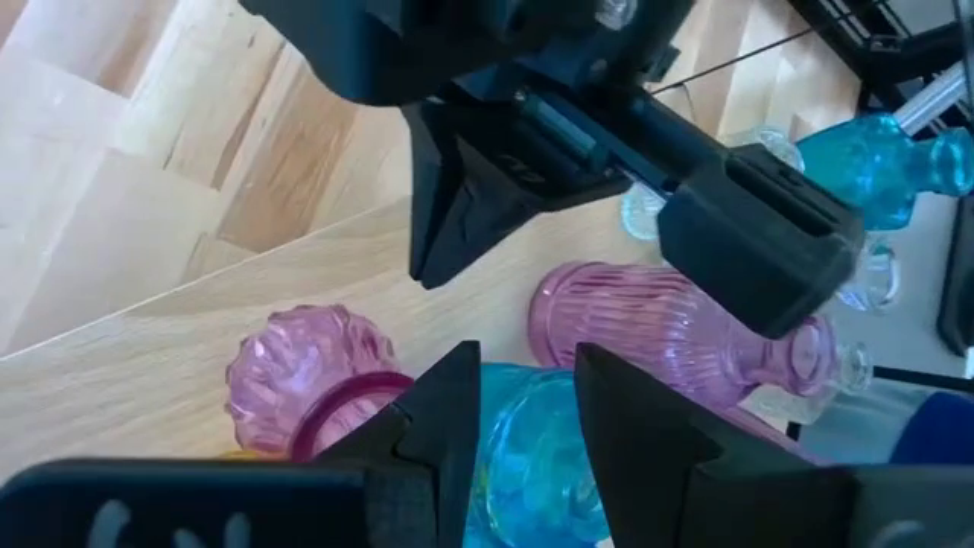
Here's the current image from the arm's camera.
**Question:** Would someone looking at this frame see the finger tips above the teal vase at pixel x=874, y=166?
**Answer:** No.

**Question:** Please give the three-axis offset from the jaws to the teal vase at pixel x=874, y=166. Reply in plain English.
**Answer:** Reaching the teal vase at pixel x=874, y=166 means the fingers travel 26.1 cm to the right, 1.2 cm up and 25.7 cm forward.

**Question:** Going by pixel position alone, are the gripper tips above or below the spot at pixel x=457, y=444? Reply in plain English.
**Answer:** The gripper tips appear above the spot at pixel x=457, y=444 in the photo.

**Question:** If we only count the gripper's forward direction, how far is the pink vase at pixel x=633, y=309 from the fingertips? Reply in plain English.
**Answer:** Looking down the gripper's axis, the fingertips are behind the pink vase at pixel x=633, y=309 by 9.4 cm.

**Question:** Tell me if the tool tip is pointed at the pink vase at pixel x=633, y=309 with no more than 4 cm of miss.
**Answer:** no

